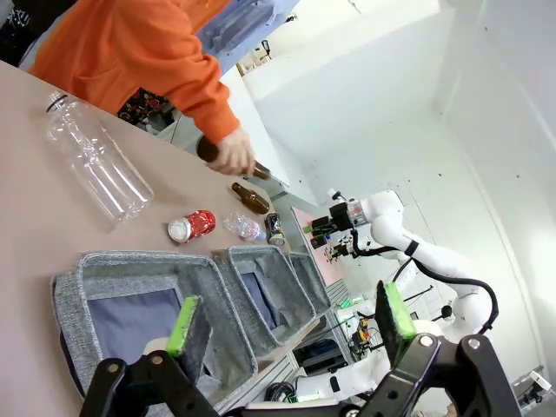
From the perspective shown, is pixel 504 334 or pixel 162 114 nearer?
pixel 162 114

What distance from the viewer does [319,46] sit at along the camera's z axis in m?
2.039

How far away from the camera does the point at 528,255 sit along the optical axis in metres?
2.477

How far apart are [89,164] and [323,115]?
2.508m

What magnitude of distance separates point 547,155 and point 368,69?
1552 millimetres

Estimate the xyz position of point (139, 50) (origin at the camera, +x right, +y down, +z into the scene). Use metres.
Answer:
(-0.228, -0.267, 0.433)

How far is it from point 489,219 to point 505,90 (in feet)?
5.558

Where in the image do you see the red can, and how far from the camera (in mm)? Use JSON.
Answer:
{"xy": [193, 226], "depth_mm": 605}

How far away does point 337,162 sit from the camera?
144.83 inches

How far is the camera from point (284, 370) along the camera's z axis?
1009 millimetres

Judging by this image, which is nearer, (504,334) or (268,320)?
(268,320)

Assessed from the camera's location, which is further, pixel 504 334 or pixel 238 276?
pixel 504 334

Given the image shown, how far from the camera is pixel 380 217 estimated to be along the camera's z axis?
37.30 inches

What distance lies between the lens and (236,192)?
1.008 metres

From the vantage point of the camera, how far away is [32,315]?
256 mm

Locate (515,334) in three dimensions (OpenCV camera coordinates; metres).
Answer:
(2.766, 1.409, 2.730)

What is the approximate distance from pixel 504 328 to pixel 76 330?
3983 millimetres

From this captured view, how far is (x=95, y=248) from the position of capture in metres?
0.395
